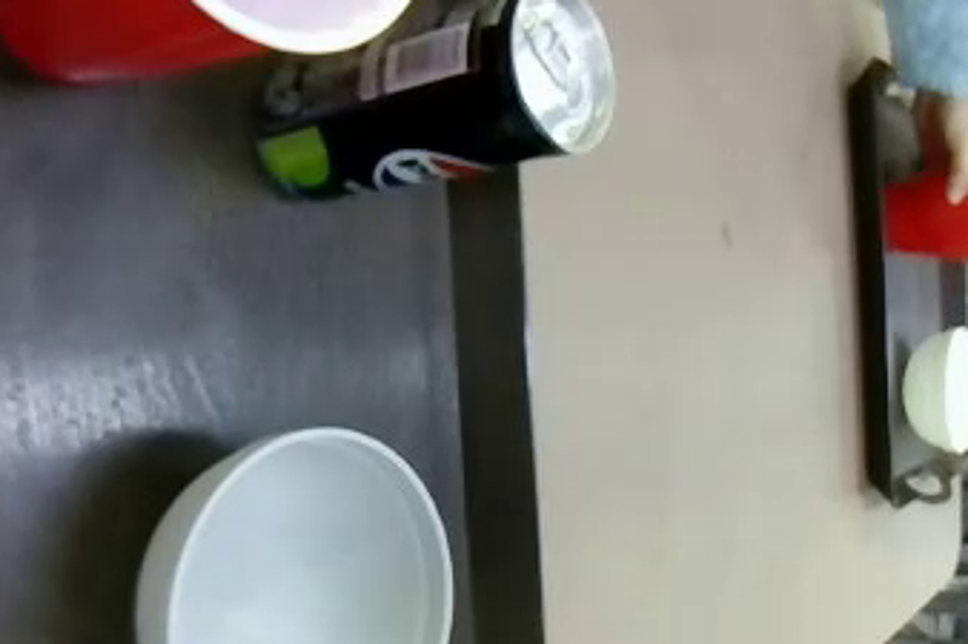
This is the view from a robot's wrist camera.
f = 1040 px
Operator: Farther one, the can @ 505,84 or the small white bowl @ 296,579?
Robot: the small white bowl
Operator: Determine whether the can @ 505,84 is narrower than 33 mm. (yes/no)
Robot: no
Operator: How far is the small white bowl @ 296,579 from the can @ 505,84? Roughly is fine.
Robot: 18 cm
